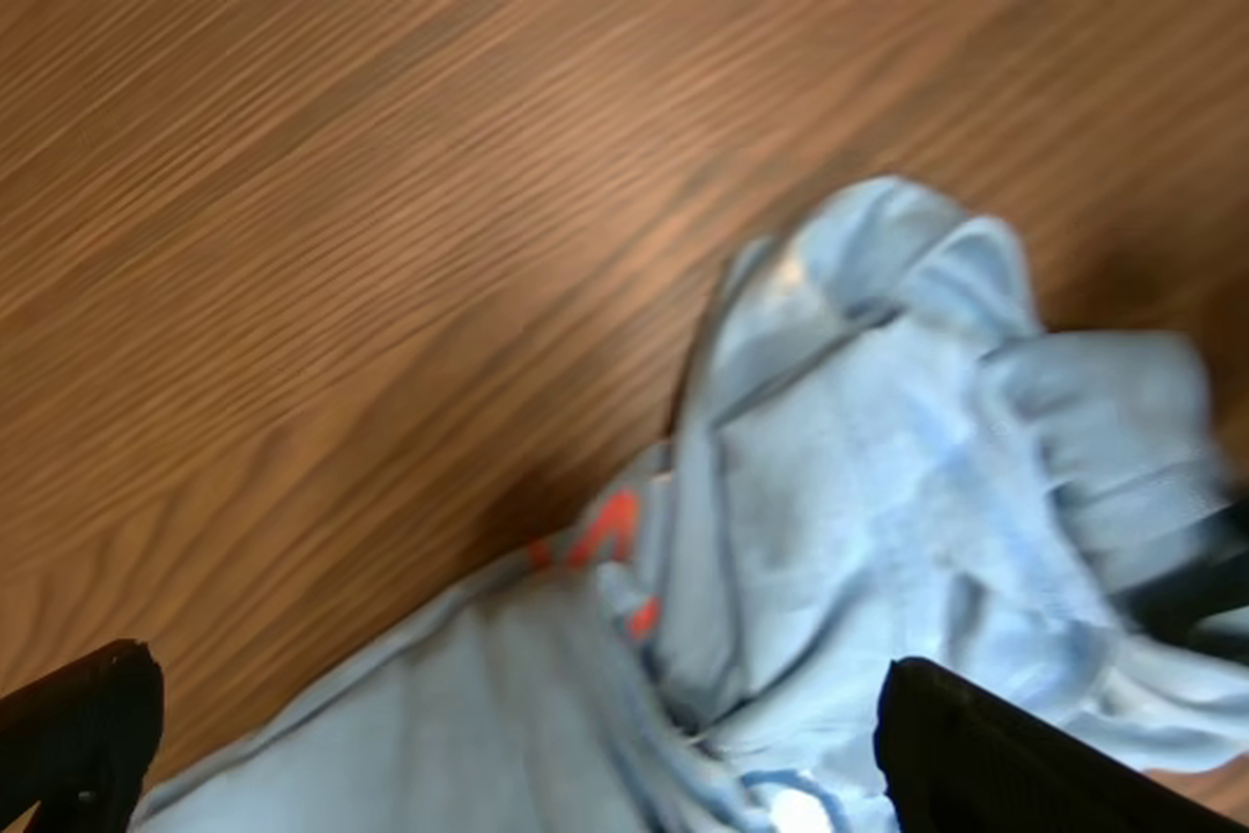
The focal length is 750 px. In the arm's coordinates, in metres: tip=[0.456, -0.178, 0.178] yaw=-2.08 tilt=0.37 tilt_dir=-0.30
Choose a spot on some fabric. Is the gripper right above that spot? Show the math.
Fabric: at (935, 470)
Going straight down, the gripper lands at: (562, 466)
Offset right in the picture ~ 0.114 m
Offset up in the picture ~ 0.007 m
Picture right, in the arm's axes = (cos(yaw), sin(yaw)) = (cos(-2.08), sin(-2.08)) = (-0.487, -0.873)
Picture up, in the arm's axes = (-sin(yaw), cos(yaw)) = (0.873, -0.487)
Move = offset right * picture right + offset up * picture up = 0.114 * (-0.487, -0.873) + 0.007 * (0.873, -0.487) = (-0.049, -0.103) m
Goal = tip + move = (0.456, -0.178) + (-0.049, -0.103) = (0.407, -0.281) m
Length of the move = sqrt((-0.049)**2 + (-0.103)**2) = 0.114 m
Lined up (within 0.02 m)? 0.114 >= 0.02, so no
